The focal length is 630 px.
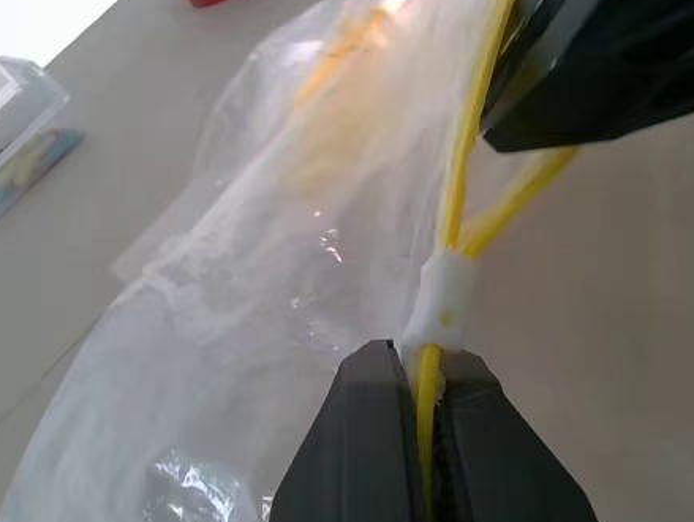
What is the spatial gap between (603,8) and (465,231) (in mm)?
35

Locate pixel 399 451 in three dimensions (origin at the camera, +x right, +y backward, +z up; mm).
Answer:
(6, -65, -20)

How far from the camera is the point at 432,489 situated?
0.229 feet

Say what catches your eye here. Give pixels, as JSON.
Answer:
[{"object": "clear plastic bag", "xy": [250, 241]}]

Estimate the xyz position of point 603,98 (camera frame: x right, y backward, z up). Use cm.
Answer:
(3.7, -9.1, 2.3)

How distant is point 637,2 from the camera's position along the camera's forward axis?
7.8 cm

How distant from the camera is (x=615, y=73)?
8.5cm

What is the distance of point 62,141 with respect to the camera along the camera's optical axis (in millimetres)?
458

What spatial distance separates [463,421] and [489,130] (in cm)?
5.4

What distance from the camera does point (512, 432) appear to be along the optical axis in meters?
0.068

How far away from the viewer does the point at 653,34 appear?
0.258 ft

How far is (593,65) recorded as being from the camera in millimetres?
85

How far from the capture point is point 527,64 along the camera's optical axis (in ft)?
0.306
